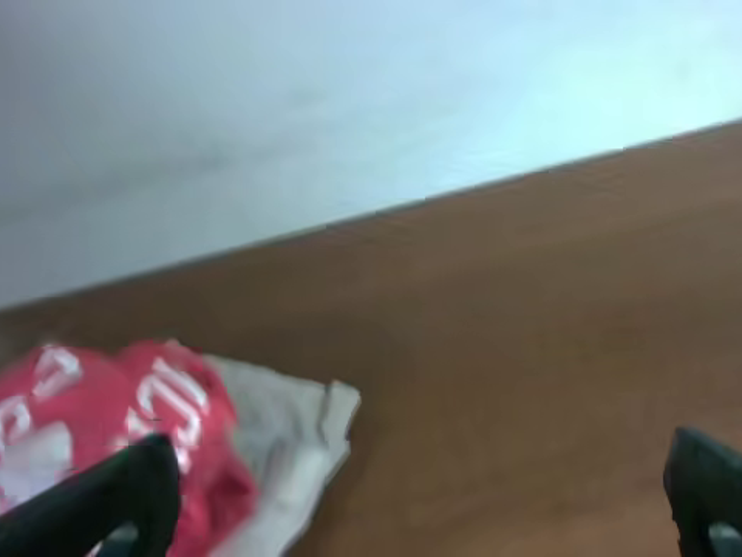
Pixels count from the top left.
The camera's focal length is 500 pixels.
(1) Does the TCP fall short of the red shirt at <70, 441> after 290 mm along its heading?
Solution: No
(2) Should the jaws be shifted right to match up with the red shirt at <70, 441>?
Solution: No
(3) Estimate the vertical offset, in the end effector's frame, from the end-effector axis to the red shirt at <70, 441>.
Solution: Down 118 mm
